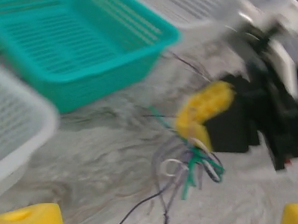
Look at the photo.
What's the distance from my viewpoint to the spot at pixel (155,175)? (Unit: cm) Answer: 41.7 cm
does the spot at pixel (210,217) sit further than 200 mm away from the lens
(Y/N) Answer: Y
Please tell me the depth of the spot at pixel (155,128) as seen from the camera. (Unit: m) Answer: 0.480 m
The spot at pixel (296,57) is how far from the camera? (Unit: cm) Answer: 69.0 cm
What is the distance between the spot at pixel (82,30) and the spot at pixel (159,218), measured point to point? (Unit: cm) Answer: 43.0 cm
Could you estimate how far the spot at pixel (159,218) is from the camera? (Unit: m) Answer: 0.374 m
